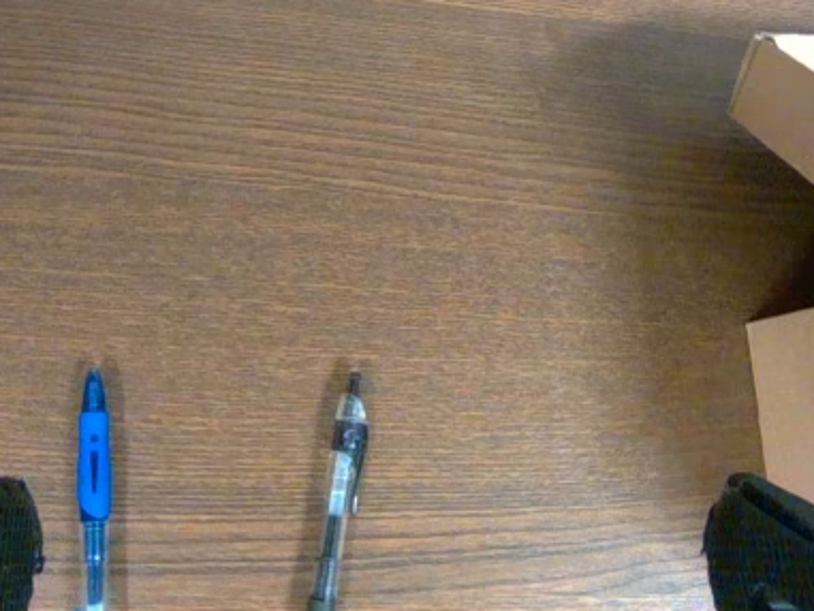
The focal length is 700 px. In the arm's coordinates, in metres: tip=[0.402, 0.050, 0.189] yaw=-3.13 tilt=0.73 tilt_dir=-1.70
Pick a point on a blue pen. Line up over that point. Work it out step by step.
Blue pen: at (95, 441)
Going straight down, the gripper lands at: (320, 473)
Error right in the picture: about -0.088 m
Error up in the picture: about 0.012 m
Picture right, in the arm's axes = (cos(yaw), sin(yaw)) = (cos(-3.13), sin(-3.13)) = (-1.000, -0.012)
Picture up, in the arm's axes = (-sin(yaw), cos(yaw)) = (0.012, -1.000)
Move = error right * picture right + error up * picture up = -0.088 * (-1.000, -0.012) + 0.012 * (0.012, -1.000) = (0.088, -0.011) m
Goal = tip + move = (0.402, 0.050) + (0.088, -0.011) = (0.490, 0.039) m
Distance to move = sqrt(0.088^2 + (-0.011)^2) = 0.089 m
Already lined up (within 0.02 m)? 0.089 >= 0.02, so no
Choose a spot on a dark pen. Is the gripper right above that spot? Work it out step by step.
Dark pen: at (351, 417)
Going straight down, the gripper lands at: (320, 473)
Error right in the picture: about 0.012 m
Error up in the picture: about 0.023 m
Picture right, in the arm's axes = (cos(yaw), sin(yaw)) = (cos(-3.13), sin(-3.13)) = (-1.000, -0.012)
Picture up, in the arm's axes = (-sin(yaw), cos(yaw)) = (0.012, -1.000)
Move = error right * picture right + error up * picture up = 0.012 * (-1.000, -0.012) + 0.023 * (0.012, -1.000) = (-0.012, -0.023) m
Goal = tip + move = (0.402, 0.050) + (-0.012, -0.023) = (0.390, 0.027) m
Distance to move = sqrt((-0.012)^2 + (-0.023)^2) = 0.026 m
Lined up (within 0.02 m)? 0.026 >= 0.02, so no
